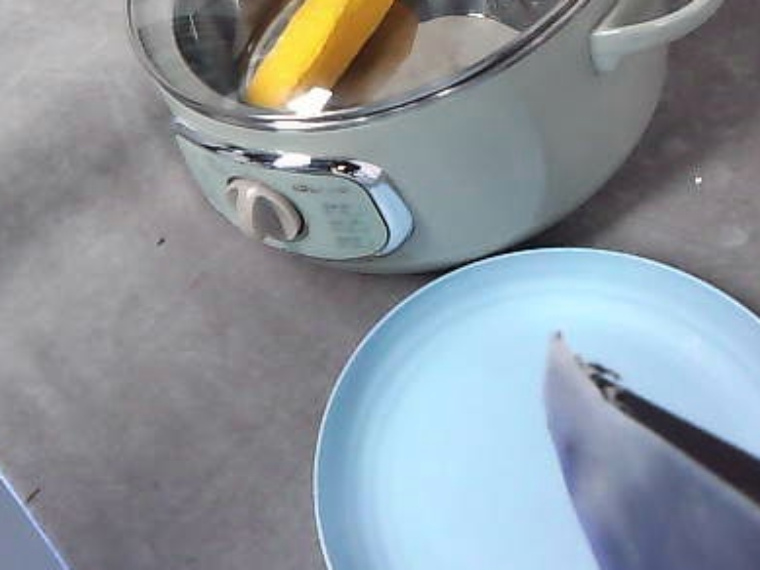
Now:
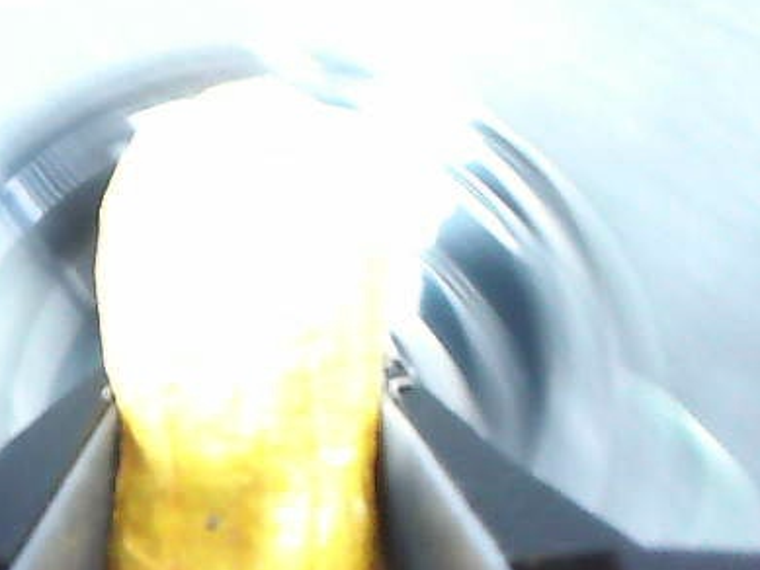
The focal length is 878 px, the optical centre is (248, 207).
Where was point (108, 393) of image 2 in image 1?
moved
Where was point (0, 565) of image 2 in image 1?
on the gripper
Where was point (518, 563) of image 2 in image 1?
on the gripper
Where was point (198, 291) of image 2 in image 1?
out of view
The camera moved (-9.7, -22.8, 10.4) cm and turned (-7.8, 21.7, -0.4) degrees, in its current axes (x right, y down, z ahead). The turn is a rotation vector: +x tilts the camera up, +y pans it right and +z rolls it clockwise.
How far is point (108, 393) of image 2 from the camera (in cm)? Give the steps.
Same point in image 1: it moved, so can't triangulate
Depth: about 11.6 cm
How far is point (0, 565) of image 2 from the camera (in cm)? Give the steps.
Same point in image 1: it moves with the camera, so can't triangulate
Depth: about 8.0 cm
